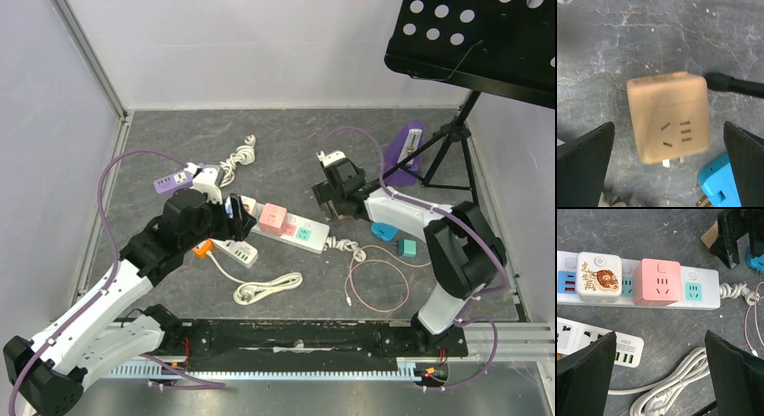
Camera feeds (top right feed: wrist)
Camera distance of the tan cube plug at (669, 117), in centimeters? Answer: 12.8 centimeters from the camera.
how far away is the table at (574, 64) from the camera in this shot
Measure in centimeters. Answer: Its depth is about 16.2 centimeters.
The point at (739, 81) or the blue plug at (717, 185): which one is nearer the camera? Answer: The point at (739, 81) is closer.
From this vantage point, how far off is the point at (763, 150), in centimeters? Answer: 8.4 centimeters, roughly.
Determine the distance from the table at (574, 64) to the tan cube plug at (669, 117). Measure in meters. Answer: That's roughly 0.095 meters.
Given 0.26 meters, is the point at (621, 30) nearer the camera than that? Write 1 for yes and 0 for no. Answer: 1
